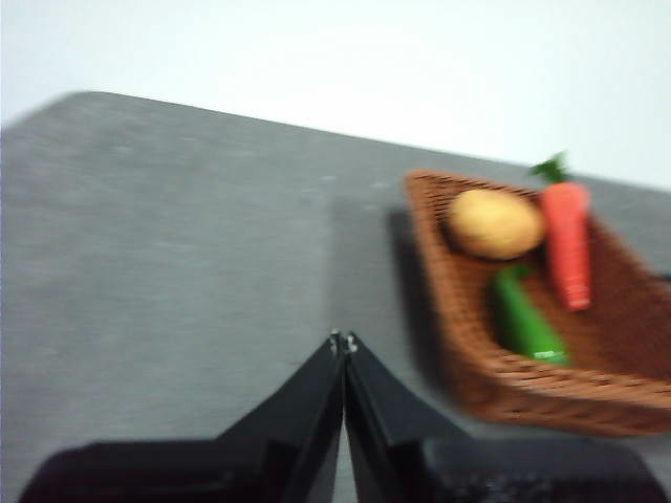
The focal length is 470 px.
**Question:** Give me the depth of pixel (586, 92). Give it in cm.
**Answer:** 74.3

**Question:** Give me the depth of the basket located at (503, 389). Give it in cm.
**Answer:** 26.1

**Question:** Give me the depth of pixel (381, 325). Give it in cm.
**Answer:** 35.6

**Question:** Give me the depth of pixel (609, 268). Give it in cm.
**Answer:** 41.0

